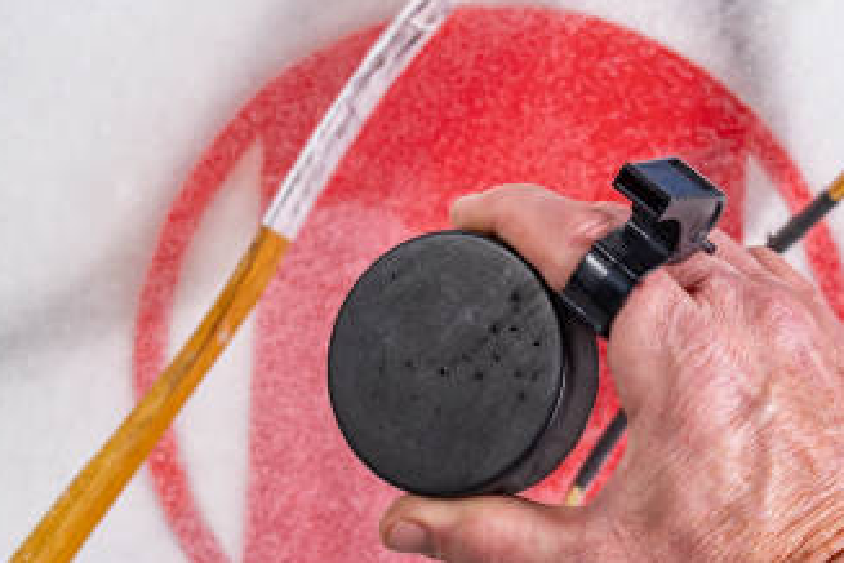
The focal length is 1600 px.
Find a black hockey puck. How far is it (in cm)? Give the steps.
Location: (460, 368)
Edges: (357, 282), (563, 455)
Size in the image = √((563 − 357)² + (455 − 282)²) = 269 px
Real size ≈ 7.7 cm
Depth = focal length × real size / size in the image = 1600 × 7.7 / 269 = 45.8 cm
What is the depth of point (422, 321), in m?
0.46
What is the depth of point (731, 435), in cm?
45.7
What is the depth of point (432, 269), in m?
0.46
